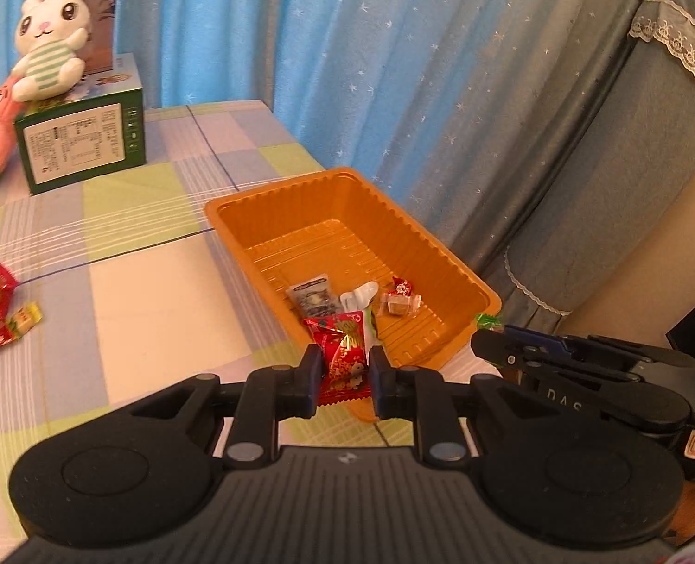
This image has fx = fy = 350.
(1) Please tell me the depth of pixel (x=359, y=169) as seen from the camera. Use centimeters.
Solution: about 102.1cm
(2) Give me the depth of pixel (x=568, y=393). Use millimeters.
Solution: about 123mm
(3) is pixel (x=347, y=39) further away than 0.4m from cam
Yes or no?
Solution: yes
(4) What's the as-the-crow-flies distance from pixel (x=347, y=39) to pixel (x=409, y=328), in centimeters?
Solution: about 69.2cm
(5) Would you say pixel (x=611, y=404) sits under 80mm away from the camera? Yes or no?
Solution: no
